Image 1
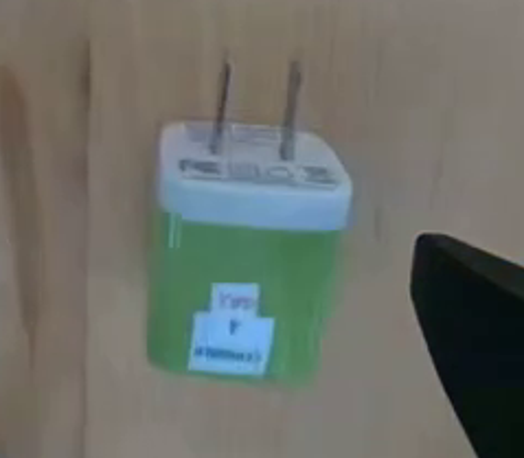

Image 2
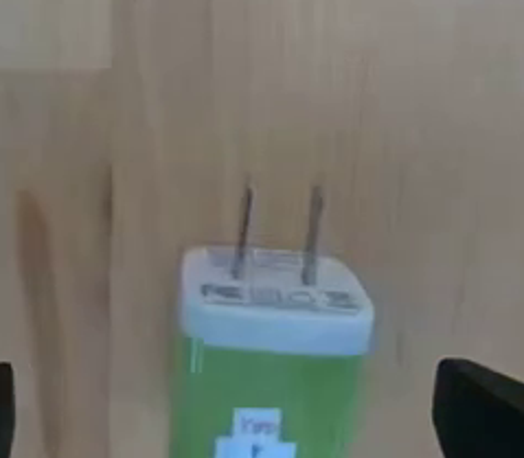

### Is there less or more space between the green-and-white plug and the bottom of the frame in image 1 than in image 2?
More

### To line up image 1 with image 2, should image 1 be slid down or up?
Down

